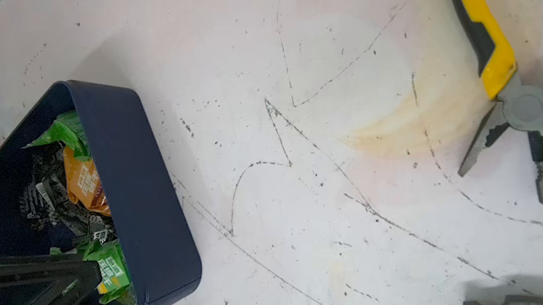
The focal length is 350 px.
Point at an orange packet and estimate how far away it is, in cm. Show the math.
Position in the image: (86, 192)
Edge pixels: (69, 146), (92, 211)
Span in the image = sqrt((92 - 69)**2 + (211 - 146)**2) = 69 px
Actual span ~ 5.7 cm
Distance from the camera = focal length * actual span / span in the image = 350 * 5.7 / 69 = 28.9 cm
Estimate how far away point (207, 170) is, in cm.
28.0
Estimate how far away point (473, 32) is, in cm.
18.2
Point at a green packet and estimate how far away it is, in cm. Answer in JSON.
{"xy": [65, 132], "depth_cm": 27.8}
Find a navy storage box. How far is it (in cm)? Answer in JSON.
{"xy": [152, 228], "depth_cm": 25.8}
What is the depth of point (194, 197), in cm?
28.6
